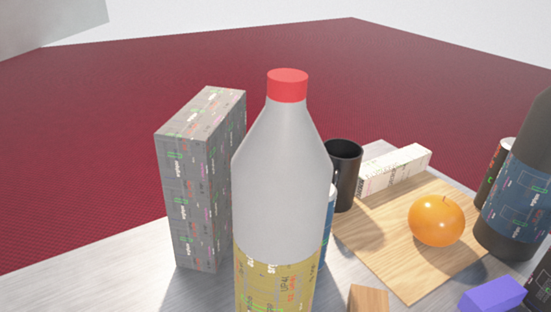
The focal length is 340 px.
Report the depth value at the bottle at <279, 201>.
10.3 inches
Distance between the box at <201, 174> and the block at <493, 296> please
15.4 inches
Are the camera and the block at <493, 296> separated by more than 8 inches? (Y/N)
Y
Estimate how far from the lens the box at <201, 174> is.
15.2 inches
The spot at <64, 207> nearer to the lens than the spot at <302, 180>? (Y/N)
N
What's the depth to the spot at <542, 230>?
18.8 inches
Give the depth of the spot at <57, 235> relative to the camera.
60.4 inches
